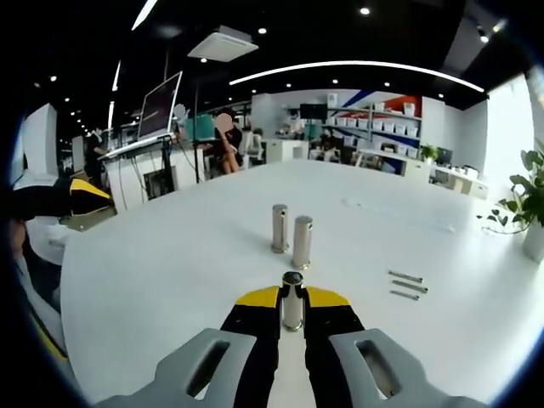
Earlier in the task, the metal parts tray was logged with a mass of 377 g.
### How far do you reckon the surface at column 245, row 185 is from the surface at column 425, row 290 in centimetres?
49.8 cm

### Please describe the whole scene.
A gripper with grey, black and yellow jaws reaches over a large white table that holds shiny metal cylinders and a few thin metal pieces. Behind the table is an office or workshop with a dark ceiling, strip lights, shelves and some people. A green plant stands at the right.

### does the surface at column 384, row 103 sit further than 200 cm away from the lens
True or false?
true

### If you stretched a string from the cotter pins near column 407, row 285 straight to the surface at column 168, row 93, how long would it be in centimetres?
83.6 cm

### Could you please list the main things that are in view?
In view are a white table, upright metal cylinders, thin metal pins, the gripper's jaws, a leafy plant, a screen and shelves in the background.

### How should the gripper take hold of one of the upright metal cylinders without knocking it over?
It should approach slowly with the jaws open on either side of the cylinder, then close them gently around its body.

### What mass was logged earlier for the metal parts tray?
The mass logged for the metal parts tray was 377 g.

